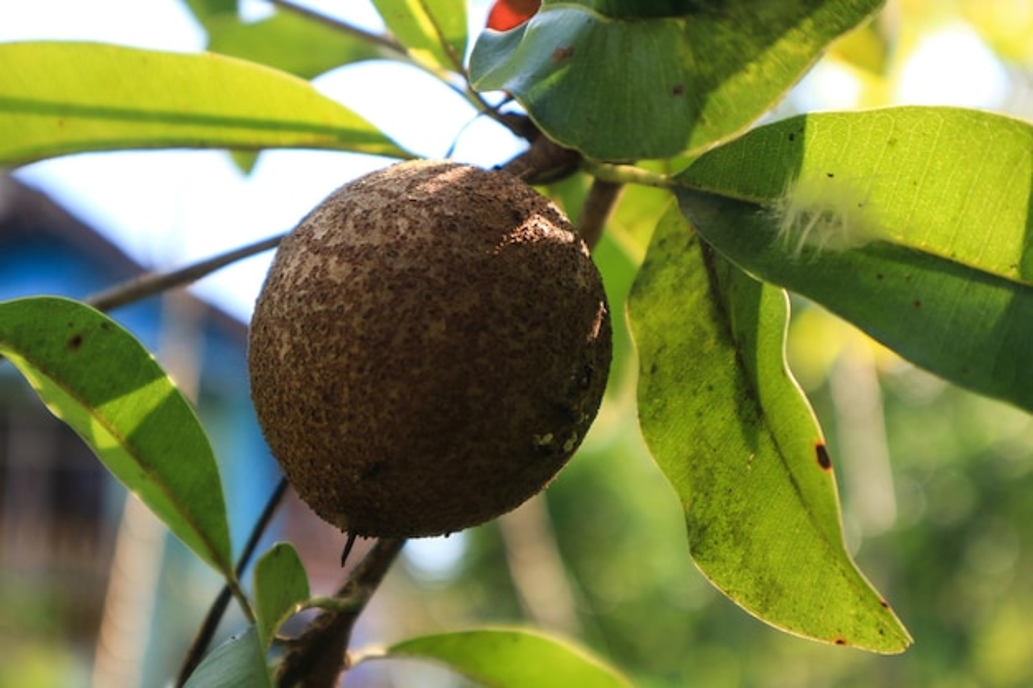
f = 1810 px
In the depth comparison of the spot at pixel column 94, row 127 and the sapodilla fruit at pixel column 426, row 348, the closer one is the sapodilla fruit at pixel column 426, row 348.
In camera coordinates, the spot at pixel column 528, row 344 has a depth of 12 inches.
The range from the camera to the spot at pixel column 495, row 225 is 13 inches.
